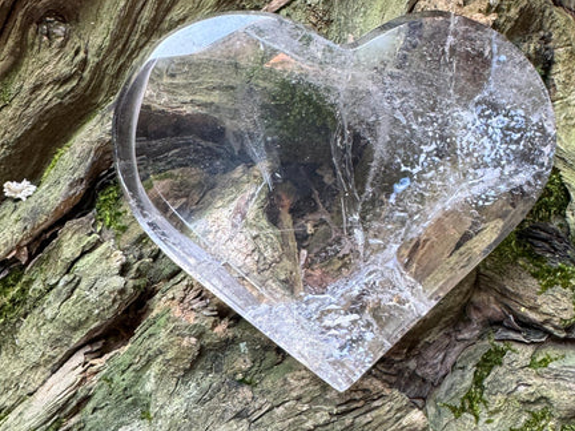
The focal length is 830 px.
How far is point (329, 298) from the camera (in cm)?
14.2
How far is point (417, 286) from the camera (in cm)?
14.3
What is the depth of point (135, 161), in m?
0.137
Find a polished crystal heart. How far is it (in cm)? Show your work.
Position in the image: (334, 169)
Edges: (123, 177), (550, 165)
Span in the image = √((550 − 123)² + (177 − 165)²) = 427 px
True span ≈ 7.3 cm
Depth = focal length × true span ÷ span in the image = 830 × 7.3 ÷ 427 = 14.2 cm
